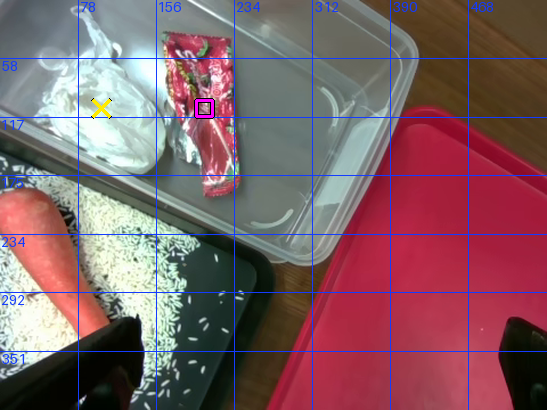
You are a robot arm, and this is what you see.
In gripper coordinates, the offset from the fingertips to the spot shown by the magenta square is 10.0 cm to the left, 0.9 cm up and 24.1 cm forward.
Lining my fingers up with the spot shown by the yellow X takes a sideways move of 15.7 cm to the left.
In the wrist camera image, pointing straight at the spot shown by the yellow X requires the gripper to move up.
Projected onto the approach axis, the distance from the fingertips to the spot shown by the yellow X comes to 19.3 cm.
